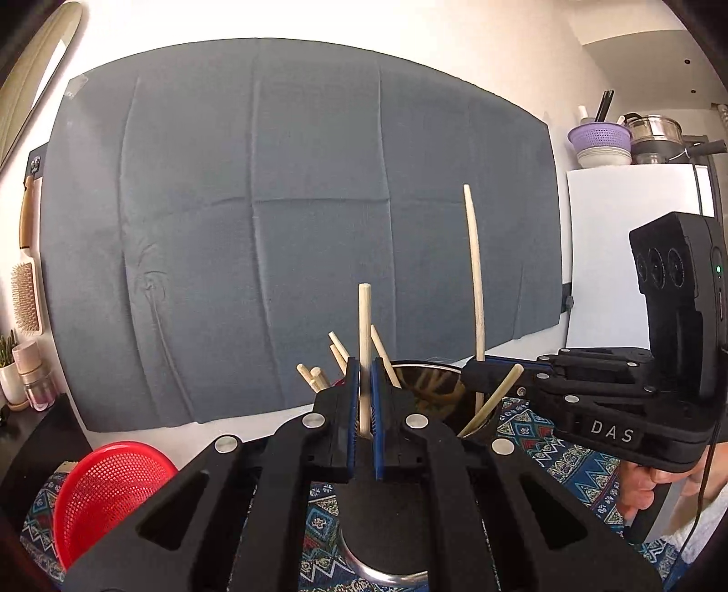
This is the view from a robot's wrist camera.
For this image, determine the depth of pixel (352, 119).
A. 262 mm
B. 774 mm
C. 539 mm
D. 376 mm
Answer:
D
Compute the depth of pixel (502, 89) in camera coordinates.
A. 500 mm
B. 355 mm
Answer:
A
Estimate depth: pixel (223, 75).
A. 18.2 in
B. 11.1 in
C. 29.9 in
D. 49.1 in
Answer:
B
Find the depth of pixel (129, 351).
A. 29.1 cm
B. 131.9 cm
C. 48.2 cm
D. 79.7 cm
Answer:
A
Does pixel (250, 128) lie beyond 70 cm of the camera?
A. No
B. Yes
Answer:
A
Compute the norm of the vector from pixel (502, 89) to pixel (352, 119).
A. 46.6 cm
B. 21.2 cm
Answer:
A
